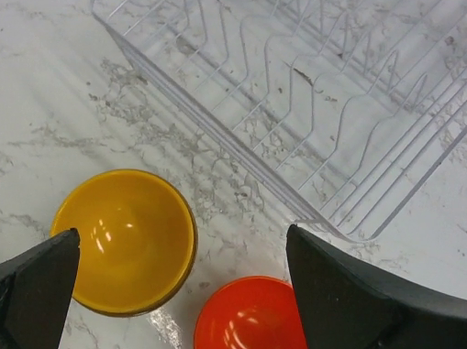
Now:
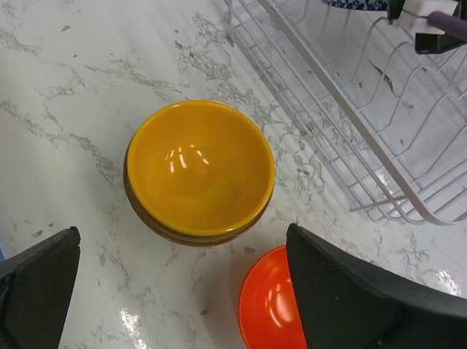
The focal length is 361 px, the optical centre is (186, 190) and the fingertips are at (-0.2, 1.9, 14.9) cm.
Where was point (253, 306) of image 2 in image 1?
[211, 348]
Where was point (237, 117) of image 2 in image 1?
[144, 177]
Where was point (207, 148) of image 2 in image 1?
[126, 212]
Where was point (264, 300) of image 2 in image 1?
[222, 336]
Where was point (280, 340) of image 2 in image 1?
out of view
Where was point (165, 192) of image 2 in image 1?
[98, 269]
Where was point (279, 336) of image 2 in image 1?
out of view
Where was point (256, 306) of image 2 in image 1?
[214, 344]
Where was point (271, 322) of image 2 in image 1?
out of view
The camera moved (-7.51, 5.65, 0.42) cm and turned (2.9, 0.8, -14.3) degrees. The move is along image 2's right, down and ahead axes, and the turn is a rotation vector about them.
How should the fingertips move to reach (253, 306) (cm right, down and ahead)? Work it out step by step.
Same point in image 1: (211, 348)
Lens distortion: small
Without the rotation = (211, 348) rotated by (-2.9, -0.8, 14.3) degrees = (163, 371)
Parallax in x = 163 - 253 = -90 px
Pixels from centre = 163 - 186 = -23 px
Depth = (focal length · move right - pixels from centre · move ahead) / parallax = (361 · (-7.51) - (-23) · 0.42) / (-90) = (-2711.11 - (-9.66)) / (-90) = -2701.45 / (-90) = 30.0 cm
Right of the camera = (x - centre x) · depth / focal length = (253 - 186) · 30.0 / 361 = 5.6 cm
Down from the camera = (y - centre y) · depth / focal length = (306 - 190) · 30.0 / 361 = 9.6 cm
From the fingertips = (right, down, depth) - fingertips = (5.6, 9.6, 30.0) - (-0.2, 1.9, 14.9) = (5.8, 7.7, 15.1) cm
Between the fingers? no
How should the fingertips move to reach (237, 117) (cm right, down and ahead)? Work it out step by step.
Same point in image 1: (144, 177)
Lens distortion: small
Without the rotation = (144, 177) rotated by (-2.9, -0.8, 14.3) degrees = (141, 184)
Parallax in x = 141 - 237 = -96 px
Pixels from centre = 141 - 186 = -45 px
Depth = (focal length · move right - pixels from centre · move ahead) / parallax = (361 · (-7.51) - (-45) · 0.42) / (-96) = (-2711.11 - (-18.9)) / (-96) = -2692.21 / (-96) = 28.0 cm
Right of the camera = (x - centre x) · depth / focal length = (237 - 186) · 28.0 / 361 = 4.0 cm
Down from the camera = (y - centre y) · depth / focal length = (117 - 190) · 28.0 / 361 = -5.7 cm
From the fingertips = (right, down, depth) - fingertips = (4.0, -5.7, 28.0) - (-0.2, 1.9, 14.9) = (4.2, -7.6, 13.1) cm
Between the fingers? no
